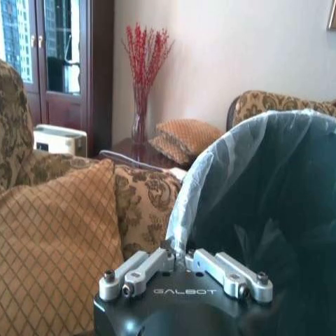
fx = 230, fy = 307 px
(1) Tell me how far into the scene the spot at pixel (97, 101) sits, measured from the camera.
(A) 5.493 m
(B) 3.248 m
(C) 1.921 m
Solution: C
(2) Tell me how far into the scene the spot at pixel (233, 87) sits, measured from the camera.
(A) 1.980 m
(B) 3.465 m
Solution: A
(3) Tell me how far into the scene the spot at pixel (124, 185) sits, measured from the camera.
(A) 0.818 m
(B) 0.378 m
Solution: A
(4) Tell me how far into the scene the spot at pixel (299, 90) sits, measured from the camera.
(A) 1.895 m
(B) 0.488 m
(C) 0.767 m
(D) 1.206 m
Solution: A
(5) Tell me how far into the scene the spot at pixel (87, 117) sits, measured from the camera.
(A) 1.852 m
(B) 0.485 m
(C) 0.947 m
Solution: A
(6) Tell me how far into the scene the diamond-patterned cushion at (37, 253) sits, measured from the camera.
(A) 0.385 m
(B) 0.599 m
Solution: B
